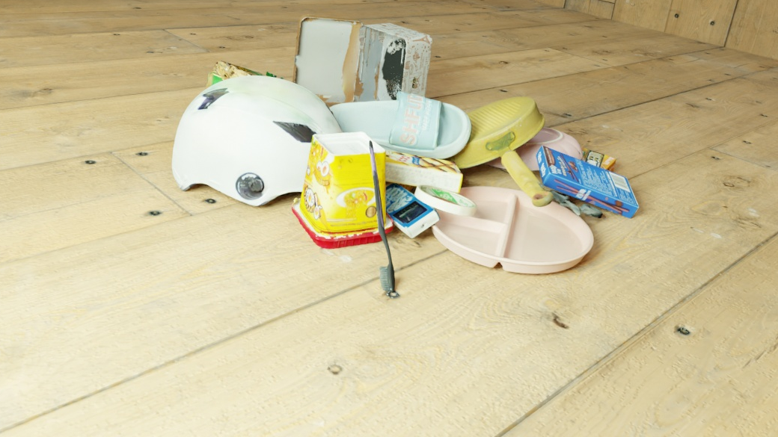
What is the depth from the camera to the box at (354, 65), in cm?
135.2
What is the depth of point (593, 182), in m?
1.057
